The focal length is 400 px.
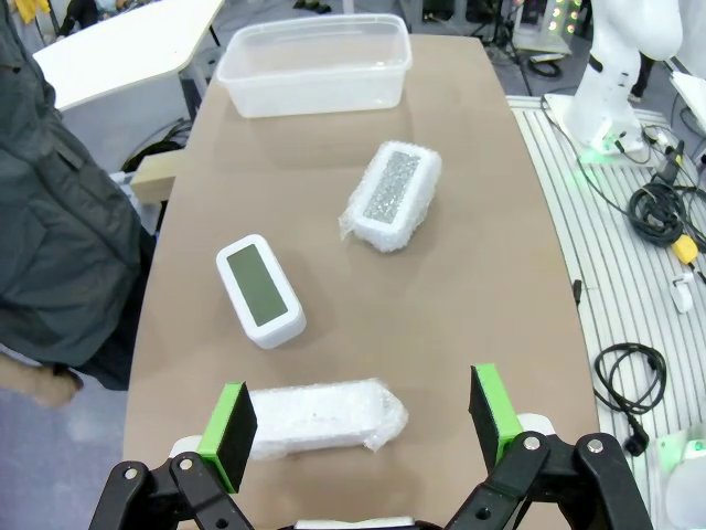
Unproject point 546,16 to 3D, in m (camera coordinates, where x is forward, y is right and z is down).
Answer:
(2.071, 1.260, -1.690)

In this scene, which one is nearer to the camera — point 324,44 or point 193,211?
point 193,211

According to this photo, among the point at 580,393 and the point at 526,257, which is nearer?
the point at 580,393

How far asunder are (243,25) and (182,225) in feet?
8.921

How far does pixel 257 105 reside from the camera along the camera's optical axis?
25.34 inches

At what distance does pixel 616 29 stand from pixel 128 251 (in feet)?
3.203

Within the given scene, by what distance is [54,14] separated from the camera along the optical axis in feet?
8.528

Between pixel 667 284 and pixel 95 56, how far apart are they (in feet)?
5.321

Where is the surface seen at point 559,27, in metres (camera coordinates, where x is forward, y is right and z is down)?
(2.173, 1.414, -1.695)

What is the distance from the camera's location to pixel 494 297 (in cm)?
49.6

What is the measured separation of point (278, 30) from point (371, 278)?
0.537 meters

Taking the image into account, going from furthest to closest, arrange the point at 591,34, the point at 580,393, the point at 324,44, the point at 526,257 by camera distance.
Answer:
1. the point at 591,34
2. the point at 324,44
3. the point at 526,257
4. the point at 580,393

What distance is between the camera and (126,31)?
992mm

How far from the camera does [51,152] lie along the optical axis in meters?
0.444

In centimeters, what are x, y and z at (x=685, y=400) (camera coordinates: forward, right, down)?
(51.6, 58.8, 23.1)

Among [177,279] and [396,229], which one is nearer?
[396,229]

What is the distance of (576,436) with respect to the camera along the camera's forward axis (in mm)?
404

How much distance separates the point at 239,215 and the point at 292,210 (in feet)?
0.266

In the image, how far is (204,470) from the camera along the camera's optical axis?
0.091 m

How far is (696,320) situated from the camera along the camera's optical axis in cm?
58.6

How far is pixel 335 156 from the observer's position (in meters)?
0.624

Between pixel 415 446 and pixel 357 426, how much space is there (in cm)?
10.2

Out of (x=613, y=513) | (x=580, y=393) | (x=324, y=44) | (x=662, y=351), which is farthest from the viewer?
(x=324, y=44)
